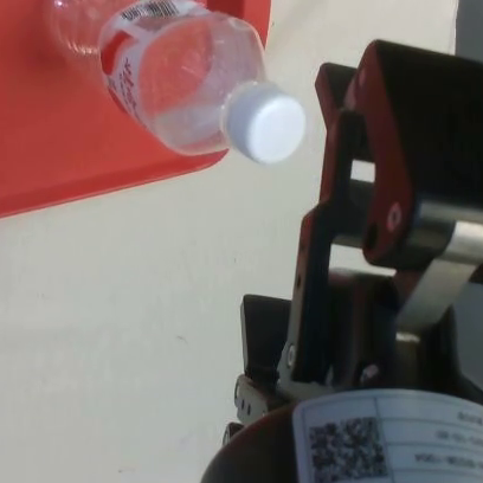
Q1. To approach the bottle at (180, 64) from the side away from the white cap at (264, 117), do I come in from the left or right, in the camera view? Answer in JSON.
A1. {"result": "left"}

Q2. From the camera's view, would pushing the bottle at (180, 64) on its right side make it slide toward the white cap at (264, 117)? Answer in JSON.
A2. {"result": "no"}

